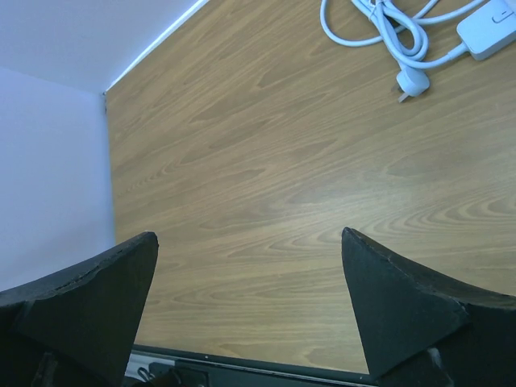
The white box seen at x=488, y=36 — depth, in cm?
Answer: About 32.6 centimetres.
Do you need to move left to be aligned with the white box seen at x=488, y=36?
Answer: No.
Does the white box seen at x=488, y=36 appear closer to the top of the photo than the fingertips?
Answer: Yes.
